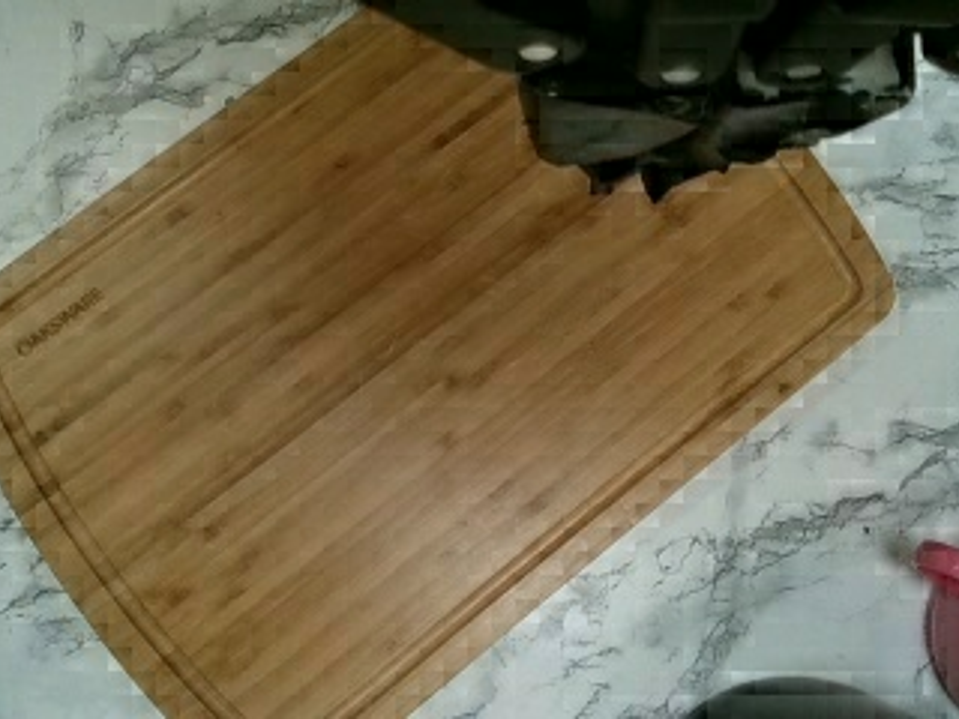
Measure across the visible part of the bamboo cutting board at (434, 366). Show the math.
Physical size ≈ 29.3 cm
Endpoints: (233, 99), (582, 564)
Size in the image = √((582 - 233)² + (564 - 99)²) = 581 px
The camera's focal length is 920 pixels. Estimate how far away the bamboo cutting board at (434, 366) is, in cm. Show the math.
Depth = focal length × physical size / size in the image = 920 × 29.3 / 581 = 46.4 cm
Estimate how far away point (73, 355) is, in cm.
45.7
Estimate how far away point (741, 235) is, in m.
0.469
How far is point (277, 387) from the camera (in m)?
0.453
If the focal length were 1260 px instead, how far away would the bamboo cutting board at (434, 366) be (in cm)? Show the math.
Depth = focal length × physical size / size in the image = 1260 × 29.3 / 581 = 63.5 cm
